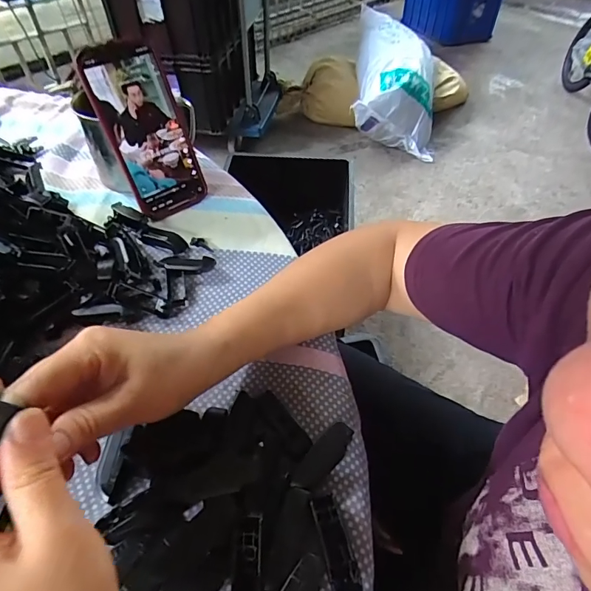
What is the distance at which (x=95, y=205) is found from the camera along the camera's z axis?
469mm

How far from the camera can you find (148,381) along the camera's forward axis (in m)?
0.232

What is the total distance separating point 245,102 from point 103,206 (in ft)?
5.809

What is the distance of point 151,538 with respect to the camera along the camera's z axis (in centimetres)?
24.7

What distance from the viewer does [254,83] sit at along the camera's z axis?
7.342 feet

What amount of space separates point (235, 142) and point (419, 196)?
0.893 metres

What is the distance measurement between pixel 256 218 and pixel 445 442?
13.67 inches

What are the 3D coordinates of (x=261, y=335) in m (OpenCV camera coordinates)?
(-0.023, 0.027, 0.292)

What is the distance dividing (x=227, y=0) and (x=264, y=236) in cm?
168.2

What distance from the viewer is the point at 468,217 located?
184.5 centimetres

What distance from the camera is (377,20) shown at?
206.5cm

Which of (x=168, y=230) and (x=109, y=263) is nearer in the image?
(x=109, y=263)

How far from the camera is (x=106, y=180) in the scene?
48.9 cm

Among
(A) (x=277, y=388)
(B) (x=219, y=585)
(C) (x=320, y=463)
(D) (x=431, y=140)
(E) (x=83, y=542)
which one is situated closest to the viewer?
(E) (x=83, y=542)

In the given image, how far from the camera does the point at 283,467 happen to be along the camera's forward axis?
27.6 cm

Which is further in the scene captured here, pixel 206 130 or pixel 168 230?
pixel 206 130

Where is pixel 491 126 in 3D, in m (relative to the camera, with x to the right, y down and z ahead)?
(1.071, -0.922, 2.331)

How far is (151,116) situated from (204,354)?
0.285 m

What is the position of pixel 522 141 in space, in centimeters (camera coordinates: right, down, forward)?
(120.0, -81.4, 225.6)

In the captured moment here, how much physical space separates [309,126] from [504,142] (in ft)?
3.334

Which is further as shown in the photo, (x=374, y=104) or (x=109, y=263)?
(x=374, y=104)

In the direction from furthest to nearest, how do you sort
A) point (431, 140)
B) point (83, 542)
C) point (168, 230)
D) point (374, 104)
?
1. point (431, 140)
2. point (374, 104)
3. point (168, 230)
4. point (83, 542)

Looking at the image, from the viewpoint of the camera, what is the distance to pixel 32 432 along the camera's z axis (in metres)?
0.173
